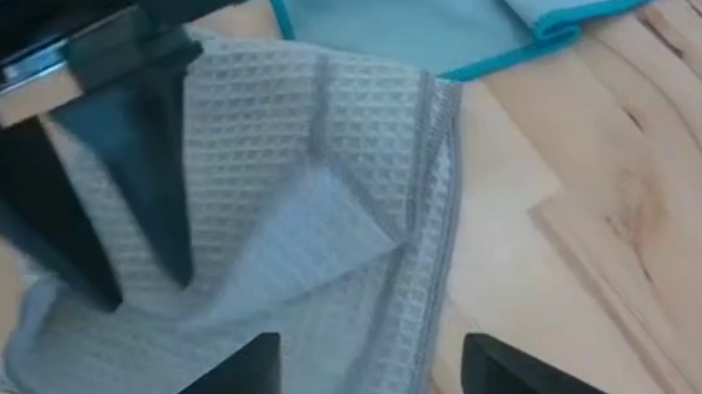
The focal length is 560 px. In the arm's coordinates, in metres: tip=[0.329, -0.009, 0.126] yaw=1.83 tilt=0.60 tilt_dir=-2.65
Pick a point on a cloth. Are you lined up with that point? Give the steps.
Cloth: at (322, 127)
Where the gripper would land if lowered vertically: (392, 371)
Error right in the image ≈ -0.029 m
Error up in the image ≈ 0.110 m
Image right, in the arm's axes = (cos(yaw), sin(yaw)) = (cos(1.83), sin(1.83)) = (-0.256, 0.967)
Image up, in the arm's axes = (-sin(yaw), cos(yaw)) = (-0.967, -0.256)
Move = error right × image right + error up × image up = -0.029 × (-0.256, 0.967) + 0.110 × (-0.967, -0.256) = (-0.099, -0.056) m
Target = tip + move = (0.329, -0.009) + (-0.099, -0.056) = (0.230, -0.065) m
Distance to move = √((-0.099)² + (-0.056)²) = 0.114 m
Lined up (within 0.02 m)? 0.114 ≥ 0.02, so no
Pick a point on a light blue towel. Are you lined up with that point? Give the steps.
Light blue towel: at (457, 9)
Where the gripper would land if lowered vertically: (392, 371)
Error right in the image ≈ 0.036 m
Error up in the image ≈ 0.175 m
Image right, in the arm's axes = (cos(yaw), sin(yaw)) = (cos(1.83), sin(1.83)) = (-0.256, 0.967)
Image up, in the arm's axes = (-sin(yaw), cos(yaw)) = (-0.967, -0.256)
Move = error right × image right + error up × image up = 0.036 × (-0.256, 0.967) + 0.175 × (-0.967, -0.256) = (-0.178, -0.010) m
Target = tip + move = (0.329, -0.009) + (-0.178, -0.010) = (0.151, -0.019) m
Distance to move = √((-0.178)² + (-0.010)²) = 0.178 m
Lined up (within 0.02 m)? 0.178 ≥ 0.02, so no
